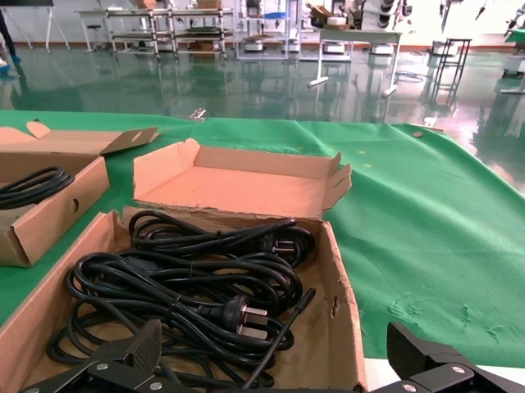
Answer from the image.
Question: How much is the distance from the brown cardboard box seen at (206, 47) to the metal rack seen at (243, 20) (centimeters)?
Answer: ~69.3cm

